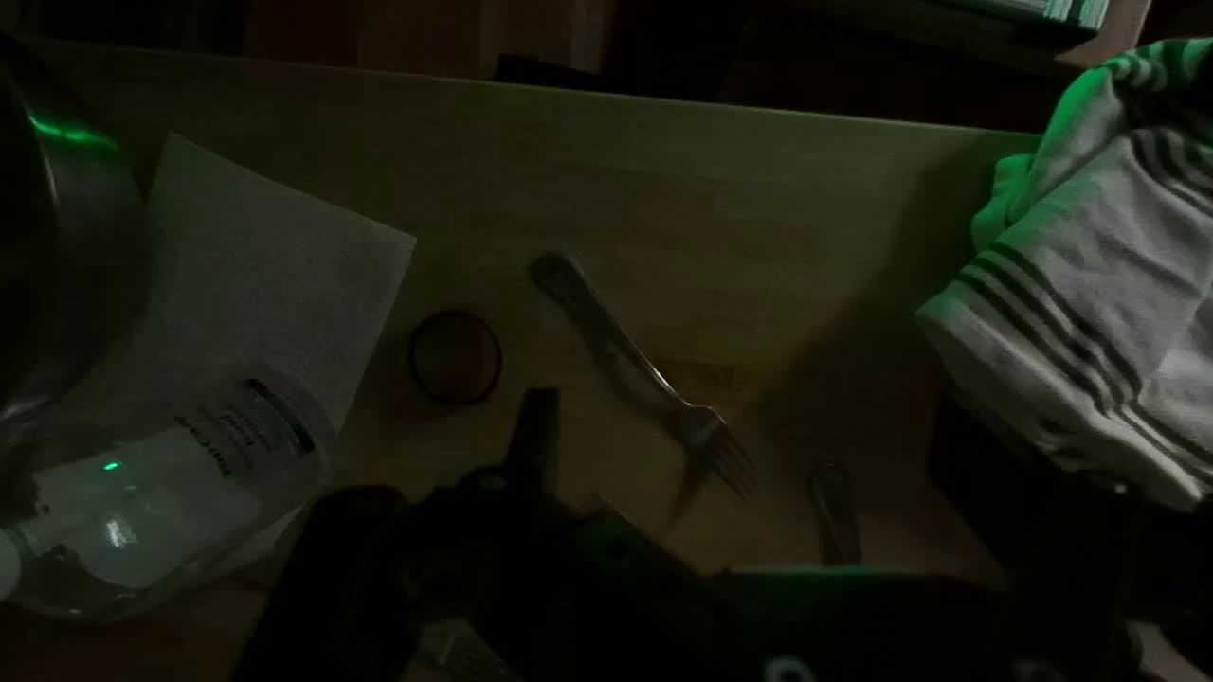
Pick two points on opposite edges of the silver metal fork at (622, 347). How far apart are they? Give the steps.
Actual size ≈ 20.3 cm
Opposite edges: (539, 258), (753, 487)
Size in the image = √((753 - 539)² + (487 - 258)²) = 313 px
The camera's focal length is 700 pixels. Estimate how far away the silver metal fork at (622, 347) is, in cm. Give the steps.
Depth = focal length · actual size / size in the image = 700 · 20.3 / 313 = 45.4 cm
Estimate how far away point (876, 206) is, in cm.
43.1
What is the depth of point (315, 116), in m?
0.438
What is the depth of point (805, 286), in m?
0.438
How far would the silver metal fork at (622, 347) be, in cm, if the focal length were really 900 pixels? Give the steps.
Depth = focal length · actual size / size in the image = 900 · 20.3 / 313 = 58.4 cm
